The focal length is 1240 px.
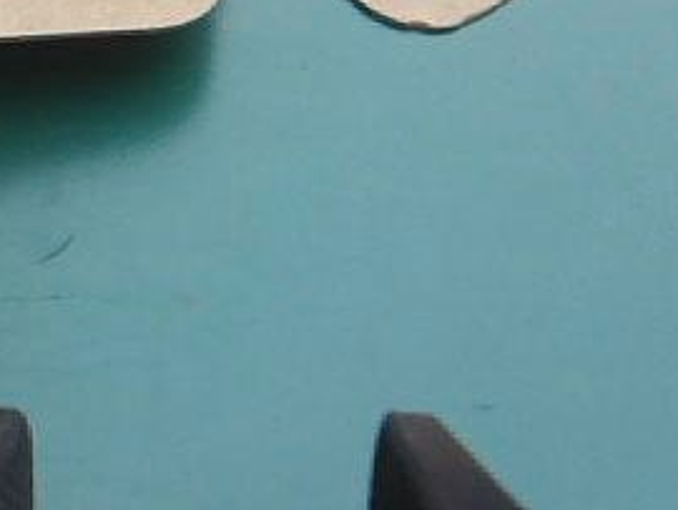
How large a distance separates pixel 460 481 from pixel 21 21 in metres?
0.160

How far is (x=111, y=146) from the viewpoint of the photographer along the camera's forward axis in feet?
0.834

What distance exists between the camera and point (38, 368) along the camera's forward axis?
23.1 centimetres

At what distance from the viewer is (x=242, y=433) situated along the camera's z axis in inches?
9.16

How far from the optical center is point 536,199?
267mm

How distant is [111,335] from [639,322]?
0.345 feet

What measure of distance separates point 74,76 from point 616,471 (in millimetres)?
134

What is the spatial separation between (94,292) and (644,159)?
122mm

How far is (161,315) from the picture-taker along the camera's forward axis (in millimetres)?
240

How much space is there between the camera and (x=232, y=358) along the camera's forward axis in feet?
0.783

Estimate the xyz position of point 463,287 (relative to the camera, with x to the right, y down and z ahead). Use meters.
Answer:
(0.025, 0.006, 0.255)

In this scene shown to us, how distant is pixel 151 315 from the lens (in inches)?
9.43

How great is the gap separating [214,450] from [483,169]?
0.085 m

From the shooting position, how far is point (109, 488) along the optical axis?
0.224 meters

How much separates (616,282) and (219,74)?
9.3cm

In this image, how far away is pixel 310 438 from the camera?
0.770ft

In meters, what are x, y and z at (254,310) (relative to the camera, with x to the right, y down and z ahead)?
(-0.016, 0.011, 0.244)

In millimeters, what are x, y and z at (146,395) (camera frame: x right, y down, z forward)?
(-36, 26, 232)
